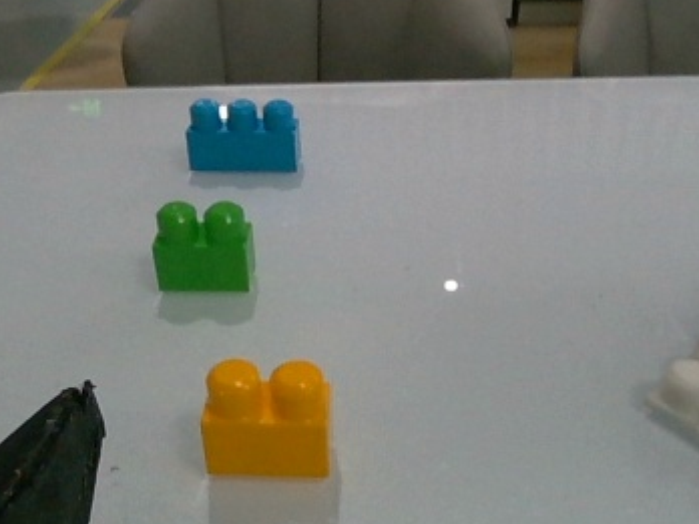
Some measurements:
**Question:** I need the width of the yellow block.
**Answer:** The breadth of the yellow block is about 2.5 in.

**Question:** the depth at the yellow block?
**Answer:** From the lens, the yellow block is about 15.6 in away.

